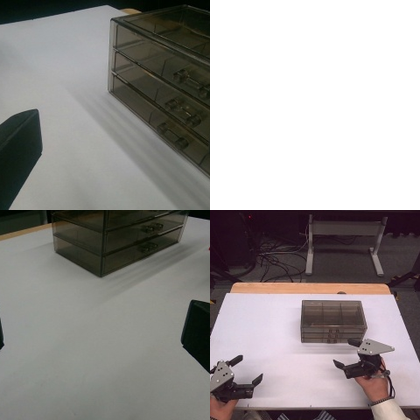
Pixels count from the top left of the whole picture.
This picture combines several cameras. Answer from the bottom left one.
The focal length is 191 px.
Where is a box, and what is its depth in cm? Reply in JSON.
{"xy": [120, 236], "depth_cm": 28.5}
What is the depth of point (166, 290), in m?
0.28
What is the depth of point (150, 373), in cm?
17.5
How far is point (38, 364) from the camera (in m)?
0.18
